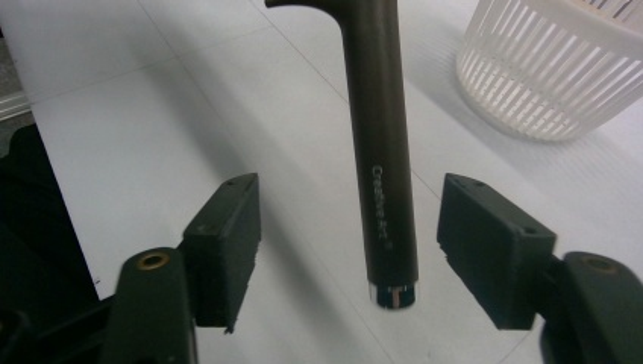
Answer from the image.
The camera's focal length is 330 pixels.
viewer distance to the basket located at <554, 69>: 8 inches
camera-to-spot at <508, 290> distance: 3 inches
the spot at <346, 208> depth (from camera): 8 inches
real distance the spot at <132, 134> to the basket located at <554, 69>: 11 inches
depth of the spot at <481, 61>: 10 inches
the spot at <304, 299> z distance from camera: 7 inches
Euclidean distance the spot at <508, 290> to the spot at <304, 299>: 5 inches
